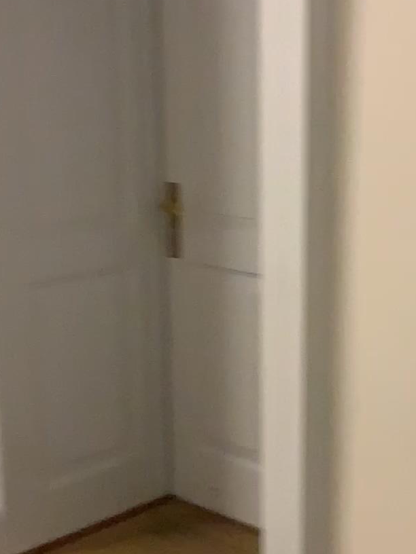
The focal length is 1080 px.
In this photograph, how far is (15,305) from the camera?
3.08 meters

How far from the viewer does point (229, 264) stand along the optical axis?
3.04 metres

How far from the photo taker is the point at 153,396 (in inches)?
137

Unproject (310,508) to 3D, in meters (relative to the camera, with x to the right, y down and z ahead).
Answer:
(0.21, 0.48, 2.22)

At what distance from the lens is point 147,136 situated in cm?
334

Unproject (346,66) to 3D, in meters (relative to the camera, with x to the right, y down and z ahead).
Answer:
(0.26, -0.39, 1.99)

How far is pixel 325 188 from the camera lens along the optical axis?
2.06 m

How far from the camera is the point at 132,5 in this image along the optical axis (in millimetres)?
3235

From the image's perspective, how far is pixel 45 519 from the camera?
10.8ft

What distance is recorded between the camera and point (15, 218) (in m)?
3.05

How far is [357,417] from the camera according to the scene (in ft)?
6.92
